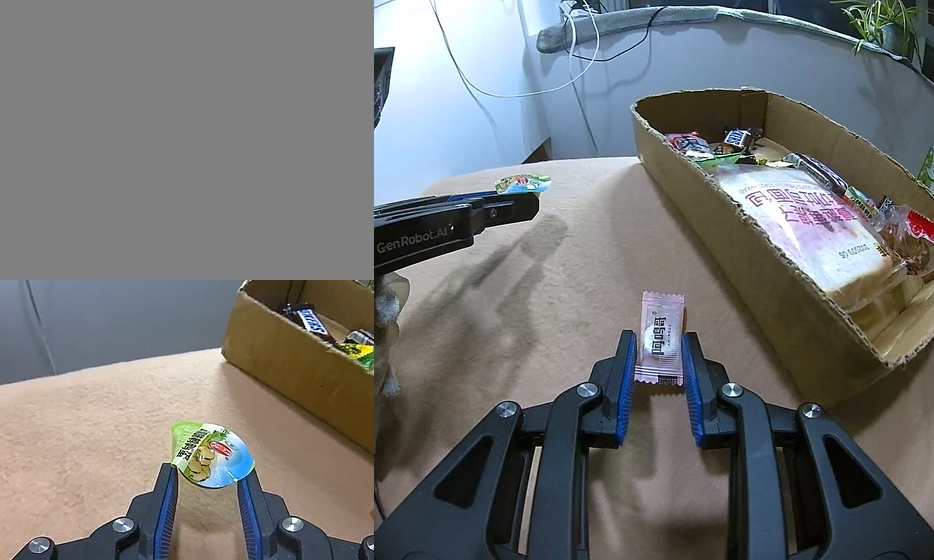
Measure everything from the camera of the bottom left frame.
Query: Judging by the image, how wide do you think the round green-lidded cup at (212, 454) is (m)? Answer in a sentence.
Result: The round green-lidded cup at (212, 454) measures 0.034 metres across.
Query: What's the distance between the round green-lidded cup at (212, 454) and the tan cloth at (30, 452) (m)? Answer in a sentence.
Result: distance from the round green-lidded cup at (212, 454) to the tan cloth at (30, 452) is roughly 0.112 metres
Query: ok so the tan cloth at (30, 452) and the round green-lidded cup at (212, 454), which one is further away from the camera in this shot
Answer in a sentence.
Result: Of the tan cloth at (30, 452) and the round green-lidded cup at (212, 454), the one farther from the camera is the tan cloth.
